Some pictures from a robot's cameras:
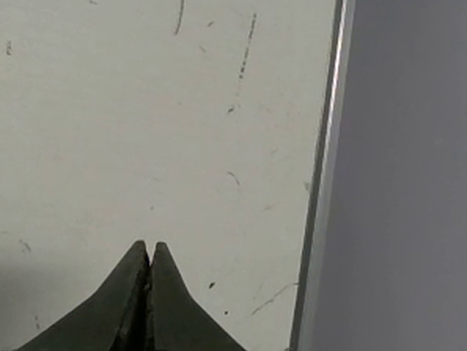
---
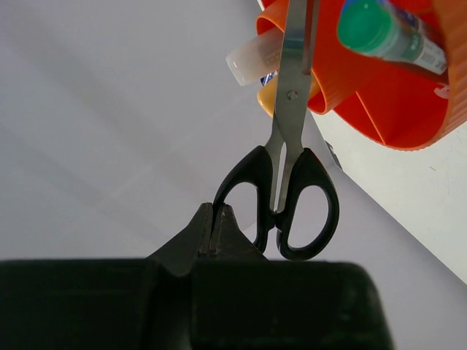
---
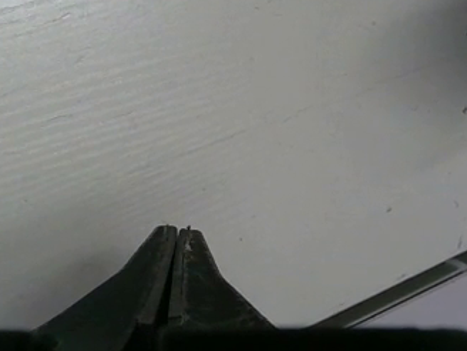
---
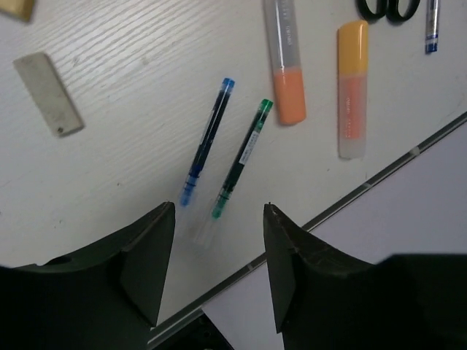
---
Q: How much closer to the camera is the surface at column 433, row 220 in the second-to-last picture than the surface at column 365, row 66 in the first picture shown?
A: 8.7 centimeters
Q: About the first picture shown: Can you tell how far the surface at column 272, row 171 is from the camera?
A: 28.7 centimeters
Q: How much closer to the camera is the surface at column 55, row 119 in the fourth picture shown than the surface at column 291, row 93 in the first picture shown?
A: 9.0 centimeters
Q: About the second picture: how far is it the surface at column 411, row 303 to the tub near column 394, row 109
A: 57.9 centimeters
